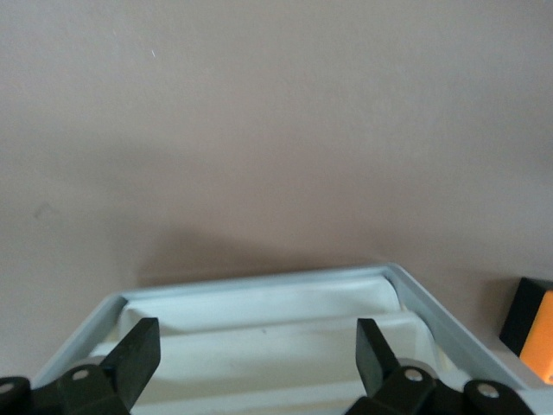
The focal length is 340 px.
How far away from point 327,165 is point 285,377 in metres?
0.18

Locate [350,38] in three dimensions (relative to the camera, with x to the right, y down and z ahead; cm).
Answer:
(6.1, -14.8, 28.6)

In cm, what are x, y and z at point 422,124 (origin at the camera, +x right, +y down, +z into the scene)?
(13.1, -7.9, 30.5)

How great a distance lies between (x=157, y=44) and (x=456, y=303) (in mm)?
382

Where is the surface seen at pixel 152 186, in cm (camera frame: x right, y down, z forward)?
(-11.9, -2.3, 31.3)

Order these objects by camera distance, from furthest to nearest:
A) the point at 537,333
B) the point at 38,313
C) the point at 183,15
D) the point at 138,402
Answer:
1. the point at 38,313
2. the point at 537,333
3. the point at 183,15
4. the point at 138,402

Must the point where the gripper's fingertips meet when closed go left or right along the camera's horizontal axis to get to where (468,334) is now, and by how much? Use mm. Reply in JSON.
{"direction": "right", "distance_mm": 133}

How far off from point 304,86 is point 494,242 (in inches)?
9.59

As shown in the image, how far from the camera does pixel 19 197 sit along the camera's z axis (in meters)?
0.31

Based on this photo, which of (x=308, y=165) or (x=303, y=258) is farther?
(x=303, y=258)

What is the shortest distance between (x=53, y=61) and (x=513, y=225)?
453mm

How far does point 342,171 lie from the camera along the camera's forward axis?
12.34 inches

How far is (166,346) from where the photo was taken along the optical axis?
248 millimetres

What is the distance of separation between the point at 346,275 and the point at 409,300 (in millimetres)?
63

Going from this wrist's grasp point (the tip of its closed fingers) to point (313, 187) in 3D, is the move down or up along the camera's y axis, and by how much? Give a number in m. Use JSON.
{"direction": "up", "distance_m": 0.085}

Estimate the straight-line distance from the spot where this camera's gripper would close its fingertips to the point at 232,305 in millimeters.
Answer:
158

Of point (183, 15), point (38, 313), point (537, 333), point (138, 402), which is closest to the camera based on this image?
point (138, 402)

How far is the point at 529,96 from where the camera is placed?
0.987ft

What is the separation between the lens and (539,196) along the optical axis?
32.4 centimetres

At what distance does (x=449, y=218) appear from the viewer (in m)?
0.33

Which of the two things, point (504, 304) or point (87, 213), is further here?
point (504, 304)

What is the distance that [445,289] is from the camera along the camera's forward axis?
0.34 metres

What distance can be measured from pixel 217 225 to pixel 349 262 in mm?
136

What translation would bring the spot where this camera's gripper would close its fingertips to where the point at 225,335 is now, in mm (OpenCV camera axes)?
(-30, 31, 86)

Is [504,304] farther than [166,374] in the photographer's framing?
Yes

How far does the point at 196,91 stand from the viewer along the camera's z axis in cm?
29.4

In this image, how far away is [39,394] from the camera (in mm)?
102
